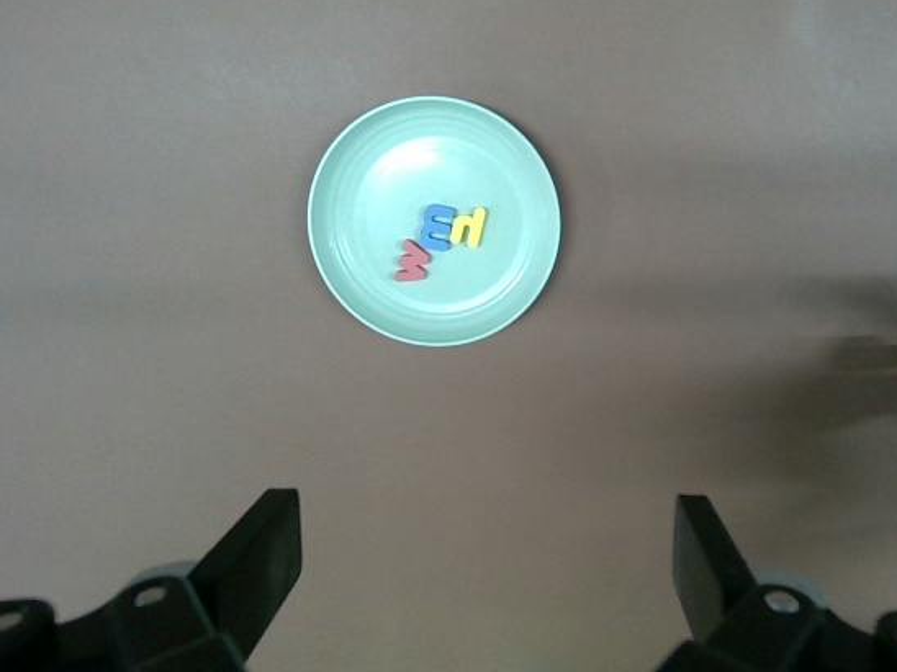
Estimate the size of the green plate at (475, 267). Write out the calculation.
Actual size ~ 19.8 cm
Opposite edges: (308, 221), (558, 221)
Size in pixels = 558 - 308 = 250 px
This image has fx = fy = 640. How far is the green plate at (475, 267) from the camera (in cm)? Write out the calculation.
Distance from the camera = focal length * actual size / size in pixels = 640 * 19.8 / 250 = 50.7 cm
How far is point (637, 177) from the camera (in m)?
0.52
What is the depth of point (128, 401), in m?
0.56
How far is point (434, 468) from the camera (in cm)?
58.2
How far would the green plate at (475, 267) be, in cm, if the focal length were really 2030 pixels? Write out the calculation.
Distance from the camera = focal length * actual size / size in pixels = 2030 * 19.8 / 250 = 160.8 cm
